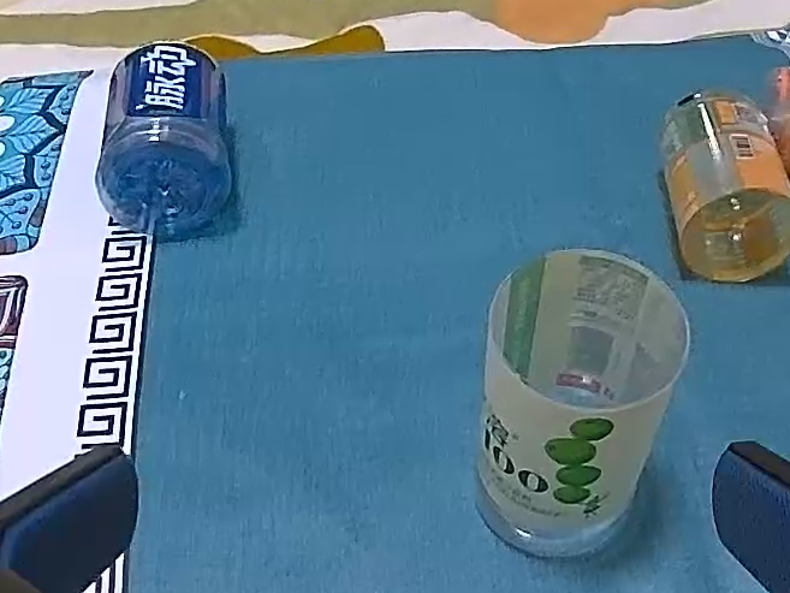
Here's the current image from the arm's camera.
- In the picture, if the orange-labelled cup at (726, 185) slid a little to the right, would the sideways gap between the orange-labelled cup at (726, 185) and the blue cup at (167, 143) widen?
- Yes.
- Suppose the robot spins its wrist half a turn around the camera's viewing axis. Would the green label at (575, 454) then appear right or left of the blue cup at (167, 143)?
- Left.
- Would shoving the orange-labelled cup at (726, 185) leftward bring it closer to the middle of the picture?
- Yes.
